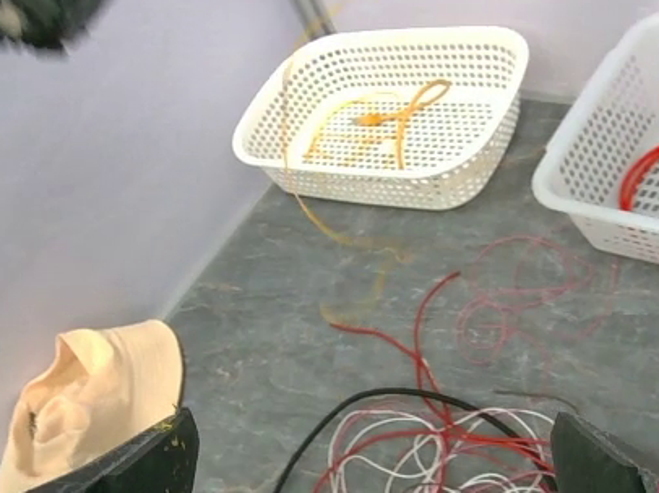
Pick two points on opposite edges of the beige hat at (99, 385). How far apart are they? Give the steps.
Physical span ~ 21.0 cm
Endpoints: (10, 430), (177, 347)
Apparent span = sqrt((177 - 10)**2 + (430 - 347)**2) = 186 px
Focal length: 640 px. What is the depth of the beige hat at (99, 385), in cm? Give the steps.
Depth = focal length * physical span / apparent span = 640 * 21.0 / 186 = 72.3 cm
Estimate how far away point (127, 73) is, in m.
0.744
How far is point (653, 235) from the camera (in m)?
0.532
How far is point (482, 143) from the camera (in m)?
0.645
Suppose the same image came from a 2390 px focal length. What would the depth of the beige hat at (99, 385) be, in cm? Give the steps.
Depth = focal length * physical span / apparent span = 2390 * 21.0 / 186 = 269.8 cm
